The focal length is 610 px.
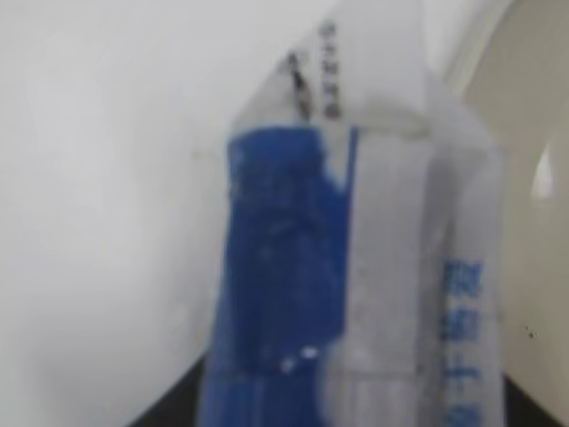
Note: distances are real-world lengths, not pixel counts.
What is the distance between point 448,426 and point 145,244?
0.12 meters

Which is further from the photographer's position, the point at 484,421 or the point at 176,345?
the point at 176,345

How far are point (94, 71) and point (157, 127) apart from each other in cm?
2.3

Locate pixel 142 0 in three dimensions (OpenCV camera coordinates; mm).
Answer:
(-41, -62, 180)

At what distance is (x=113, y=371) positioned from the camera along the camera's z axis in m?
0.19

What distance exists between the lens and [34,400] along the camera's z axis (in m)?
0.18

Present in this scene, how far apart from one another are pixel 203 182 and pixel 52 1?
65 millimetres

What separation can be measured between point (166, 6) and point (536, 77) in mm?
112

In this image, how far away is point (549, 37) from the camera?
183 millimetres

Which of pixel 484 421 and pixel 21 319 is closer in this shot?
pixel 484 421

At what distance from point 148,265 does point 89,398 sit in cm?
4.2

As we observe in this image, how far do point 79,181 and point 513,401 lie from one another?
5.41 inches

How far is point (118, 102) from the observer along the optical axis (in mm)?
182

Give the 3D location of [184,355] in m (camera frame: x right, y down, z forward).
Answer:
(-0.030, 0.043, 0.189)

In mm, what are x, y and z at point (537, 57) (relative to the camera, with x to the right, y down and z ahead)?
(77, -47, 182)

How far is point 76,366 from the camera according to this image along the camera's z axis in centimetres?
18.5

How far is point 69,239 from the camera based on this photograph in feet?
0.60

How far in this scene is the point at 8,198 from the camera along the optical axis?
18.0 cm

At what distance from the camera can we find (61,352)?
0.605 ft

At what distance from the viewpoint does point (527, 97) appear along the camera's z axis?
182 mm
